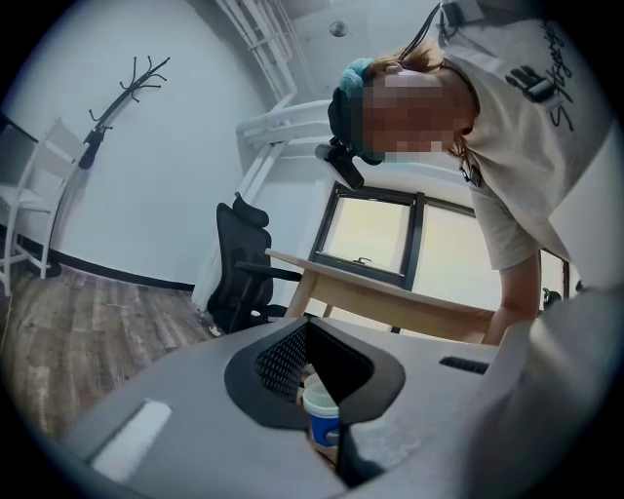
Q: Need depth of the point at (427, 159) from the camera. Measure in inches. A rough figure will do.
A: Close to 41in.
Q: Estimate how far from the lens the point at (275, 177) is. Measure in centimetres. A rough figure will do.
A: About 164cm.
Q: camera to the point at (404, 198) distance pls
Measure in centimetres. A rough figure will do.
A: Around 132cm.
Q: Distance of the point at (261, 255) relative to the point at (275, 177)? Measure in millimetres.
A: Best guess: 1082mm.
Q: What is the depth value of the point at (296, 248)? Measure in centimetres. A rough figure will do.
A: 123cm, roughly.
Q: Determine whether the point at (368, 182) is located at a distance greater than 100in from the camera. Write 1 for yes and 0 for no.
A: 0
